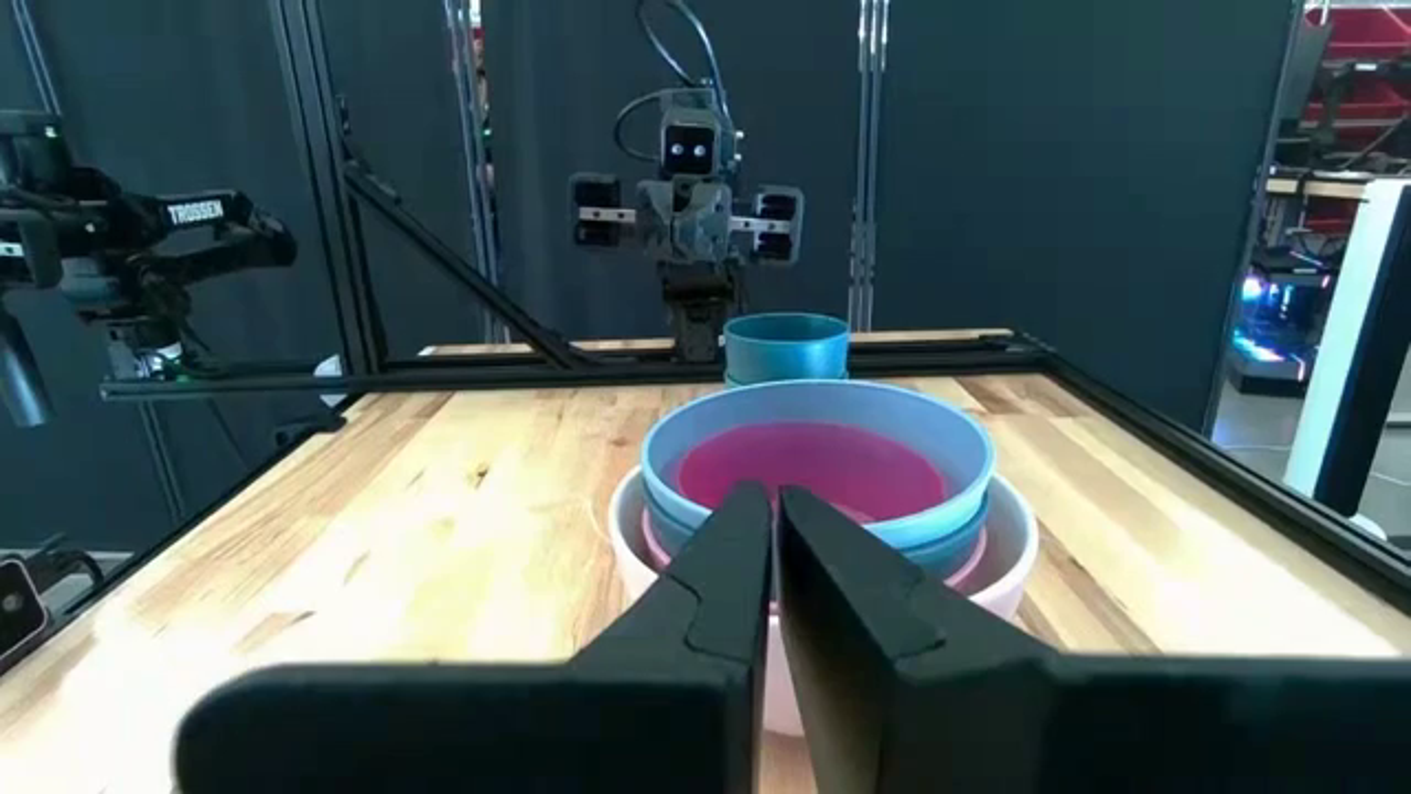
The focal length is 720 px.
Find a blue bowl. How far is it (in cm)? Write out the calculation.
Pixel: (785, 345)
Endpoints: (726, 348), (847, 348)
Apparent size = 847 - 726 = 121 px
Actual size ≈ 7.3 cm
Distance from the camera = focal length × actual size / apparent size = 720 × 7.3 / 121 = 43.4 cm
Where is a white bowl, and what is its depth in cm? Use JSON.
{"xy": [993, 585], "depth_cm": 26.0}
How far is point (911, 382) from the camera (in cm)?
76.6
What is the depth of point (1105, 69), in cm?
162.2
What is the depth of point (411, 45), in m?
1.730
